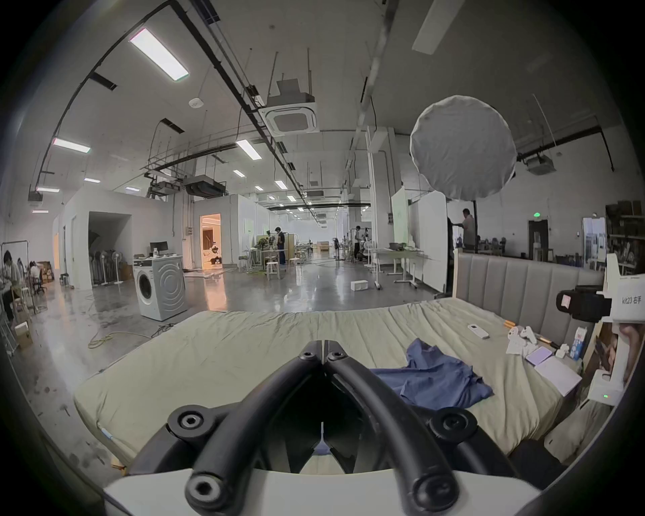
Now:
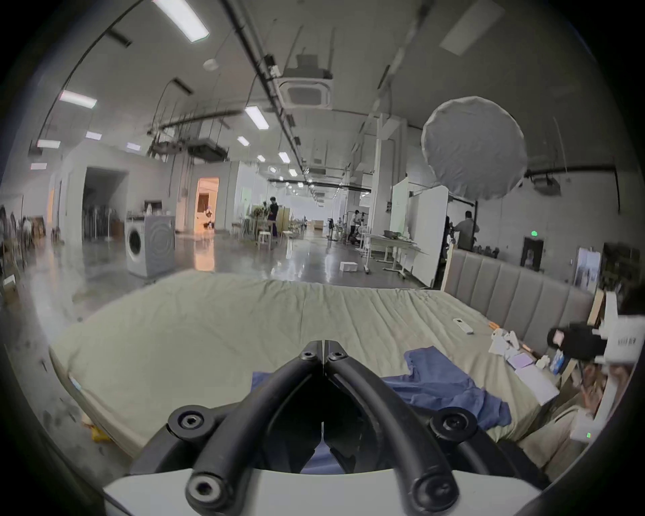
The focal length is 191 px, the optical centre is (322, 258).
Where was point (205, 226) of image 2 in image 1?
[212, 262]
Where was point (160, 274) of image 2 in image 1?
[173, 317]
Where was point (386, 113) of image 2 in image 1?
[373, 126]
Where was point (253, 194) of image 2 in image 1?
[255, 224]
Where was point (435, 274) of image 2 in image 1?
[446, 278]
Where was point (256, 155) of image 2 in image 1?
[253, 186]
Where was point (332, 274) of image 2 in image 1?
[344, 295]
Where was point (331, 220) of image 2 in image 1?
[335, 239]
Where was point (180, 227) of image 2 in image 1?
[188, 266]
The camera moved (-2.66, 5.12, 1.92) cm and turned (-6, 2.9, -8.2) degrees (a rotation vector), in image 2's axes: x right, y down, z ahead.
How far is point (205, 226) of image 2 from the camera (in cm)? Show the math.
Same point in image 1: (212, 262)
Lens distortion: too large to triangulate
Depth by eye ≈ 672.1 cm
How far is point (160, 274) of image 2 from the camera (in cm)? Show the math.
Same point in image 1: (173, 317)
Lens distortion: too large to triangulate
Depth by eye ≈ 202.3 cm
